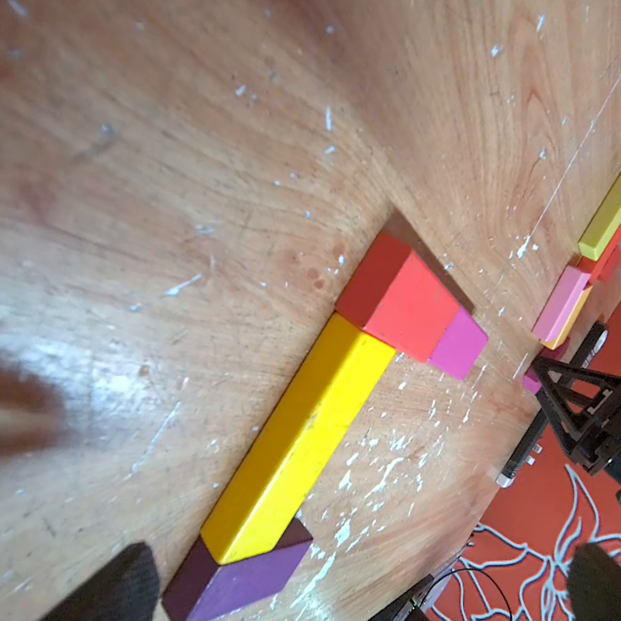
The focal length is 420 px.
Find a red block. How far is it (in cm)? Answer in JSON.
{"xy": [397, 301], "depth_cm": 14.5}
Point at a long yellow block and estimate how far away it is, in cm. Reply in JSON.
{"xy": [347, 361], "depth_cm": 14.2}
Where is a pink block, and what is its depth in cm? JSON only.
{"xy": [464, 340], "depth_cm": 21.0}
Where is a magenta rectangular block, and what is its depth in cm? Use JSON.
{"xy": [212, 589], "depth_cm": 15.0}
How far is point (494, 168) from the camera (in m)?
0.18
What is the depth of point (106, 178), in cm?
7.7
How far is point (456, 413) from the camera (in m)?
0.32
